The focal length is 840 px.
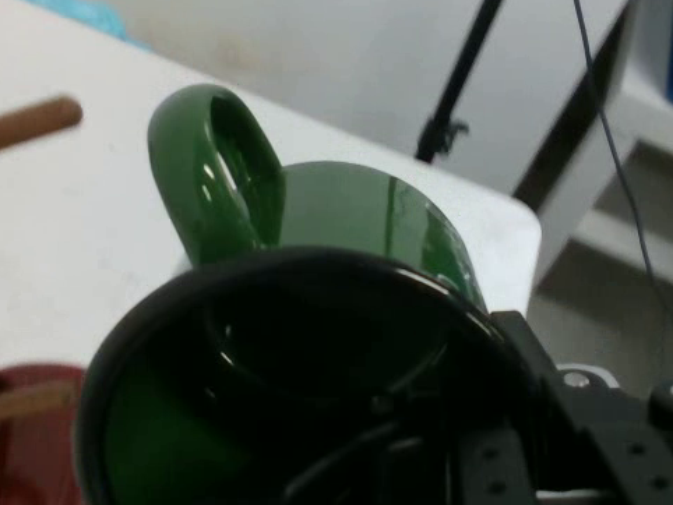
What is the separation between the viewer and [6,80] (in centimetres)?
64.3

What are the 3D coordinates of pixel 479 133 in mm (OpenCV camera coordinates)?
(194, -162, 1142)

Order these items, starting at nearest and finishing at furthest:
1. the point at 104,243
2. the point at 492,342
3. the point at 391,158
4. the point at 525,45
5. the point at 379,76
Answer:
the point at 492,342
the point at 104,243
the point at 391,158
the point at 525,45
the point at 379,76

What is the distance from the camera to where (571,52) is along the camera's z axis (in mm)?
1028

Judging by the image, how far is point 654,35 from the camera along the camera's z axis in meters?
1.157

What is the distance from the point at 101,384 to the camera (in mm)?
147

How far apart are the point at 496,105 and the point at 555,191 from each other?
0.164 m

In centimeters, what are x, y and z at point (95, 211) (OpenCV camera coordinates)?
(-16.4, -2.8, 58.3)

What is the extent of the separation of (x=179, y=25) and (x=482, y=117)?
0.424 meters

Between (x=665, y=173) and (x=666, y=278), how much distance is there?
0.770 feet

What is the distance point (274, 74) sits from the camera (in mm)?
1174

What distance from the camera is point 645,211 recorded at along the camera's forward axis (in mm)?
1286

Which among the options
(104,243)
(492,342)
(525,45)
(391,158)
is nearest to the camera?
(492,342)

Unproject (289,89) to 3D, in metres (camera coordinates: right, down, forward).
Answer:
(-0.065, -0.229, 1.189)

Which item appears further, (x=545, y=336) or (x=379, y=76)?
(x=545, y=336)

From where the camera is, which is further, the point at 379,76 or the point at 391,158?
the point at 379,76

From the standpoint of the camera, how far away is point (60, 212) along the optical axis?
574 mm

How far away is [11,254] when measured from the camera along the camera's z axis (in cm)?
54.3

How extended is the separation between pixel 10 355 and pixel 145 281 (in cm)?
9.6

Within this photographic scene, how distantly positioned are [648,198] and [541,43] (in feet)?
1.326

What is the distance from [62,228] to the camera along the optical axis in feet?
1.856

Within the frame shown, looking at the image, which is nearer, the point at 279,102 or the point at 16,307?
the point at 16,307

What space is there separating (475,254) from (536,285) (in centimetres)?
80.6
